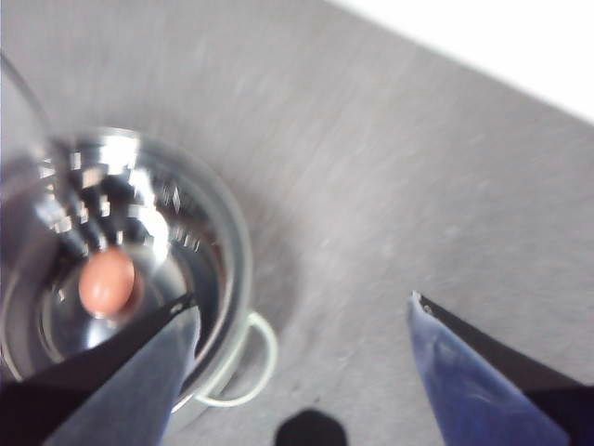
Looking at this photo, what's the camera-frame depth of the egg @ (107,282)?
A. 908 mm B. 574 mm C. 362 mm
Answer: C. 362 mm
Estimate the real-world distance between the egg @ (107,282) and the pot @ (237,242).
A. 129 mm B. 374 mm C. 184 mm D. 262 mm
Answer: A. 129 mm
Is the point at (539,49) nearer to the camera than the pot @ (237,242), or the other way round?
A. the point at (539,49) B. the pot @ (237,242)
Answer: B. the pot @ (237,242)
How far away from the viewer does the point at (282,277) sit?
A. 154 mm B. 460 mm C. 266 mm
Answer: B. 460 mm
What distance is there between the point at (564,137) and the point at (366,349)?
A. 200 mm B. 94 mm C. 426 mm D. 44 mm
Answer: C. 426 mm
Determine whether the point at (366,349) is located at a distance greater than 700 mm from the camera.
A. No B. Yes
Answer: A. No
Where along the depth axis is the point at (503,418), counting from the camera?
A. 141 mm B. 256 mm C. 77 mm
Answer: C. 77 mm
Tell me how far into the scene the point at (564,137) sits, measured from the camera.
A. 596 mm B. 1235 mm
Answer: A. 596 mm
